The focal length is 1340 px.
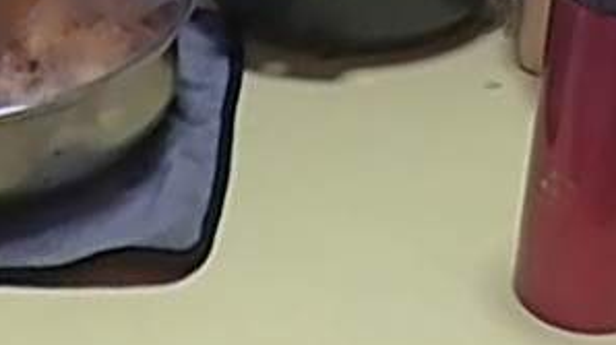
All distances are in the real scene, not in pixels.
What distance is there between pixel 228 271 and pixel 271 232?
3.6 centimetres

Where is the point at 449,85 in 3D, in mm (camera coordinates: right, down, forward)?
(86, -53, 815)

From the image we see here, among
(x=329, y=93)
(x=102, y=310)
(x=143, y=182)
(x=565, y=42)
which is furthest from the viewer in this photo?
(x=329, y=93)

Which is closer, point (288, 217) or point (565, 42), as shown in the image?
point (565, 42)

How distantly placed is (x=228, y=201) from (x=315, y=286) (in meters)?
0.075

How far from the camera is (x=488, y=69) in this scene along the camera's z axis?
0.836m

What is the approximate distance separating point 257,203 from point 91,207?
0.276 ft

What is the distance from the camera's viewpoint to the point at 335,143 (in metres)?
0.738

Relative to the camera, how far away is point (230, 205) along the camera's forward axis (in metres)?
0.694

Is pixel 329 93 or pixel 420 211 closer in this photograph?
pixel 420 211

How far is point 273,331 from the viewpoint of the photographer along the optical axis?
24.61 inches

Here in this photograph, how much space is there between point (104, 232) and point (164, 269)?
1.37 inches

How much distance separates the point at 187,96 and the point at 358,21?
0.120 meters

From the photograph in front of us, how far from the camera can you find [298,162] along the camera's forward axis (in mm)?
723

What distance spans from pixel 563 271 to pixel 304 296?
123mm

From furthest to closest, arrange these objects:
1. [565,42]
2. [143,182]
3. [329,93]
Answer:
[329,93]
[143,182]
[565,42]

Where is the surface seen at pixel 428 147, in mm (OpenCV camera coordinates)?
(68, -14, 751)

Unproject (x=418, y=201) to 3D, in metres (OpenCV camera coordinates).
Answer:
(0.059, 0.015, 0.716)

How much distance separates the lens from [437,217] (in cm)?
70.6

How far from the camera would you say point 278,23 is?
0.848 metres

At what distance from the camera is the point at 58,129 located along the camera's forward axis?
25.95 inches

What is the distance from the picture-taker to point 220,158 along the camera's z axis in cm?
72.8
